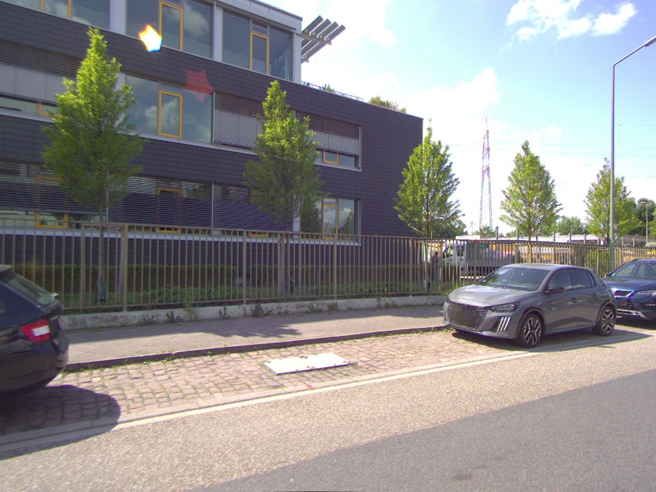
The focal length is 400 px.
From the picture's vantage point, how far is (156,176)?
52.9 ft

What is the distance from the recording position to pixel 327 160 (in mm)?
20790

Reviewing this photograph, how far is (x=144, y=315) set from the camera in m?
7.87

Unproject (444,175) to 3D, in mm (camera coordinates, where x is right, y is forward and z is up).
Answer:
(3927, 13812, 2293)

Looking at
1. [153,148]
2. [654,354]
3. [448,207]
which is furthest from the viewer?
[153,148]

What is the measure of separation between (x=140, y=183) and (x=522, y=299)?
46.5 ft

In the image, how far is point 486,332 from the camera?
26.6 ft

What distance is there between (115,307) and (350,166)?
15692 mm

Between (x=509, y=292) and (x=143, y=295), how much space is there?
7.55 meters

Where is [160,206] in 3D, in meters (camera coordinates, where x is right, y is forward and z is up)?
(-6.75, 16.08, 1.52)

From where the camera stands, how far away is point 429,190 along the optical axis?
13369 mm

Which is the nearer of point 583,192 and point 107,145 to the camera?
point 107,145

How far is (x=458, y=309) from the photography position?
7872mm

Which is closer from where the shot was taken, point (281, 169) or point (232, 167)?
point (281, 169)

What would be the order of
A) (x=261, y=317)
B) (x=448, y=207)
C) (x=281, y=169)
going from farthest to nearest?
(x=448, y=207)
(x=281, y=169)
(x=261, y=317)

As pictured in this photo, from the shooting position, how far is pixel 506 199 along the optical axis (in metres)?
15.9

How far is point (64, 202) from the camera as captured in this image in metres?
14.3

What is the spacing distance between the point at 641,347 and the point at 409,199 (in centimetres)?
787

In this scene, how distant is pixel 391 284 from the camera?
11698 millimetres

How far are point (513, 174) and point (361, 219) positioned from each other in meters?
8.15

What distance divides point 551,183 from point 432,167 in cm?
557

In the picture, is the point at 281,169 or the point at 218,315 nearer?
the point at 218,315

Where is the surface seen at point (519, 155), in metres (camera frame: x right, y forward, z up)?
(7.60, 16.24, 3.45)
